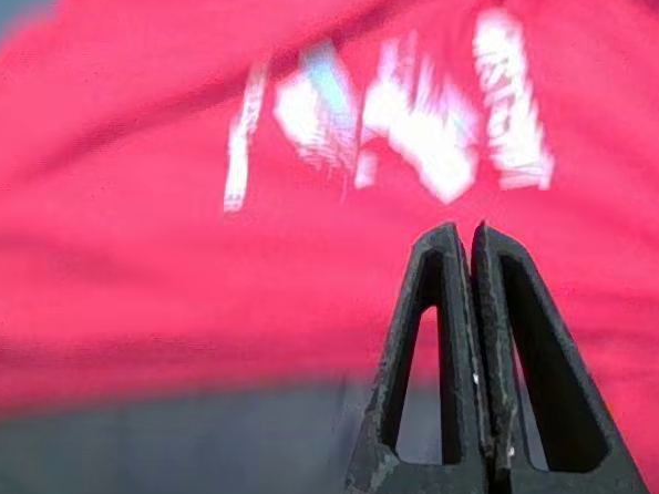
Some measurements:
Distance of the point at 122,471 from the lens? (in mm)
about 362 millimeters
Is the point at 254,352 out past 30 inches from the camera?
no
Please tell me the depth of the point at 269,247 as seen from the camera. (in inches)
about 14 inches
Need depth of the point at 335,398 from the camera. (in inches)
about 12 inches
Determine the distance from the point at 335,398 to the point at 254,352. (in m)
about 0.04 meters
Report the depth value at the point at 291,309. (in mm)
about 324 millimeters
